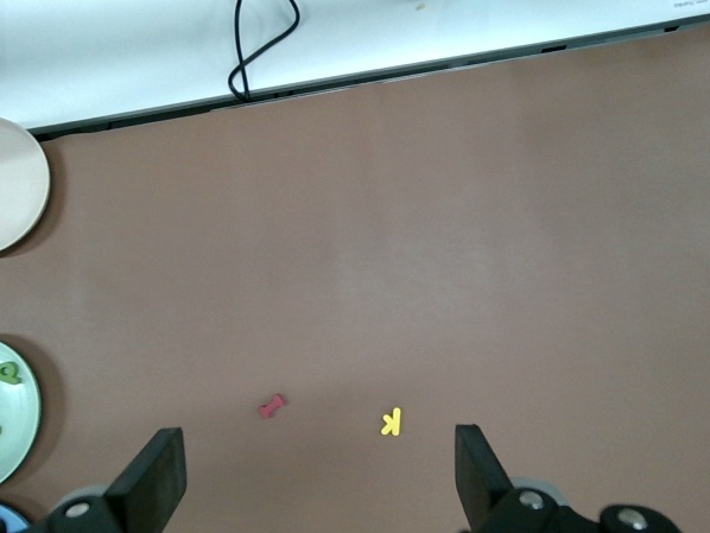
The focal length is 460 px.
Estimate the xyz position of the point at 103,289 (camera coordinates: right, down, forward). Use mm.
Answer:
(-336, 30, 608)

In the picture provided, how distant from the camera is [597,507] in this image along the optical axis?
1.811ft

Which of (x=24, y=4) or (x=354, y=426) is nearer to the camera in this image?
(x=354, y=426)

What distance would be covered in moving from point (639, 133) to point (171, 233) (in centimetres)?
64.6

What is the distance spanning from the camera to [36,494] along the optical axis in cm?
57.1

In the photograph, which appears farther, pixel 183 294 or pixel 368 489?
pixel 183 294

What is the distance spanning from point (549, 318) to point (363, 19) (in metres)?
0.487

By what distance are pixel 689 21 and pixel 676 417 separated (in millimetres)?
543

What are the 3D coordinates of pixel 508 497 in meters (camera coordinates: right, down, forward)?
(0.036, 0.054, 0.106)

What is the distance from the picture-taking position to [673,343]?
577mm

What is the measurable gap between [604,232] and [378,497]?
446 mm

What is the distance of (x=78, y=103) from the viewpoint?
2.121ft

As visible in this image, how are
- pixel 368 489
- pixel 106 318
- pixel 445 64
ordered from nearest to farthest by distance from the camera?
1. pixel 368 489
2. pixel 106 318
3. pixel 445 64

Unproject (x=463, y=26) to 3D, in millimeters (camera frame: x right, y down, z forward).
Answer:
(154, -340, 648)

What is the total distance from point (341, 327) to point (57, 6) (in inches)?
24.87

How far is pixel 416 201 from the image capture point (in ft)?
2.013

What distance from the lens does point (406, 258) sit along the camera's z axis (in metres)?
0.603

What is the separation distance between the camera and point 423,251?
604mm

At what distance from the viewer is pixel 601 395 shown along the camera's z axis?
1.872 ft

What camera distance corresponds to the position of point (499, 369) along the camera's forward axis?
57.9 centimetres

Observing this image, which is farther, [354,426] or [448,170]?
[448,170]

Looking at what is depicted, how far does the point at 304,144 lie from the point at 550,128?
33.5 cm

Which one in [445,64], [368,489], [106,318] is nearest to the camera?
[368,489]
